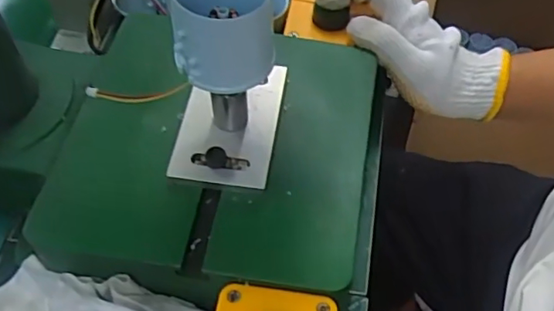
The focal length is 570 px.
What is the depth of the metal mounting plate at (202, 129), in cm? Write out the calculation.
Edges: (275, 65), (252, 189)
Physical size ≈ 8.1 cm
Size in the image = √((275 - 252)² + (189 - 65)²) = 126 px
Depth = focal length · physical size / size in the image = 570 · 8.1 / 126 = 36.6 cm
